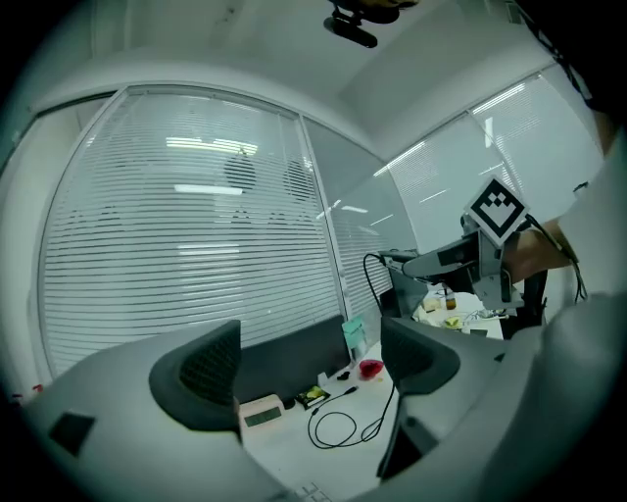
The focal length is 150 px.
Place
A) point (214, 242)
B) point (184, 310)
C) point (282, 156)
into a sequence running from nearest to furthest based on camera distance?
point (184, 310) < point (214, 242) < point (282, 156)

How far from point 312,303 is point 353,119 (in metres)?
2.37

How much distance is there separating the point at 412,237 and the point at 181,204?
6.312 ft

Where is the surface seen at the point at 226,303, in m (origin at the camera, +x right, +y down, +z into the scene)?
(-0.289, 0.176, 0.435)

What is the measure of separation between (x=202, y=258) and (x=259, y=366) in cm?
39.4

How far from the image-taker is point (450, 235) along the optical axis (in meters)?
1.24

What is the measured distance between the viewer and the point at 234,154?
0.59 m

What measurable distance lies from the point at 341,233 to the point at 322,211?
16.2cm

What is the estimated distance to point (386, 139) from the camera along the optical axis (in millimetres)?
1674

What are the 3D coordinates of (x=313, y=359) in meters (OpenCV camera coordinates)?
(-0.003, 0.399, 0.470)

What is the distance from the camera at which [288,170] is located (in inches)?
29.25

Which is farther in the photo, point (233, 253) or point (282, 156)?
point (282, 156)

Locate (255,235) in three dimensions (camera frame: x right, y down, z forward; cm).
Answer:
(-22.9, -5.8, 55.6)

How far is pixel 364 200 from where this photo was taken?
1074mm

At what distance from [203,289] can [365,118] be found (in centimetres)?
294.3

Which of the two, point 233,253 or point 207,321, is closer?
point 207,321

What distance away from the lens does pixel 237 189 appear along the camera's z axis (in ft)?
1.83

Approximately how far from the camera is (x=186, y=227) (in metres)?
0.42

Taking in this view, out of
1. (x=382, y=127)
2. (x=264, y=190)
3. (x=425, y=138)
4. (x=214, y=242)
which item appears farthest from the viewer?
(x=382, y=127)

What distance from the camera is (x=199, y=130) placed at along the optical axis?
0.50 metres

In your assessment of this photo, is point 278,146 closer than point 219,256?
No

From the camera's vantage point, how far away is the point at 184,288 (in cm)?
37.5

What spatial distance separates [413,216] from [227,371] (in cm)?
198.0
